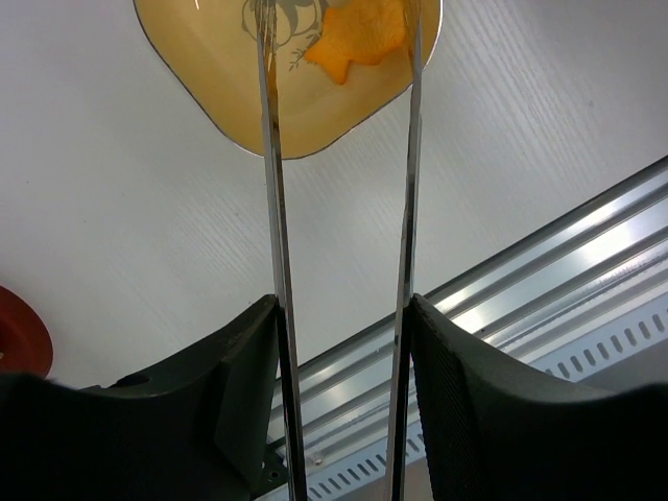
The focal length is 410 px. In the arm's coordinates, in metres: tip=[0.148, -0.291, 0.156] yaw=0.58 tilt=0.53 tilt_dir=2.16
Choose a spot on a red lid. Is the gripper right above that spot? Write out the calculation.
Red lid: pixel (26, 350)
Where the gripper would land: (345, 208)
Gap right in the image ~ -0.252 m
Gap up in the image ~ -0.110 m
Image right, in the arm's axes = (cos(yaw), sin(yaw)) = (cos(0.58), sin(0.58)) = (0.836, 0.548)
Image up, in the arm's axes = (-sin(yaw), cos(yaw)) = (-0.548, 0.836)
Move = gap right * image right + gap up * image up = -0.252 * (0.836, 0.548) + (-0.110) * (-0.548, 0.836) = (-0.150, -0.230) m
Goal = tip + move = (0.148, -0.291) + (-0.150, -0.230) = (-0.002, -0.521) m
Length of the move = sqrt((-0.150)**2 + (-0.230)**2) = 0.275 m
Lined up (within 0.02 m)? 0.275 >= 0.02, so no
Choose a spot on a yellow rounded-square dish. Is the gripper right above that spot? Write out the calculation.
Yellow rounded-square dish: pixel (203, 39)
Where the gripper would land: (345, 208)
Gap right in the image ~ -0.084 m
Gap up in the image ~ 0.107 m
Image right, in the arm's axes = (cos(yaw), sin(yaw)) = (cos(0.58), sin(0.58)) = (0.836, 0.548)
Image up, in the arm's axes = (-sin(yaw), cos(yaw)) = (-0.548, 0.836)
Move = gap right * image right + gap up * image up = -0.084 * (0.836, 0.548) + 0.107 * (-0.548, 0.836) = (-0.129, 0.043) m
Goal = tip + move = (0.148, -0.291) + (-0.129, 0.043) = (0.019, -0.248) m
Length of the move = sqrt((-0.129)**2 + 0.043**2) = 0.136 m
Lined up (within 0.02 m)? 0.136 >= 0.02, so no
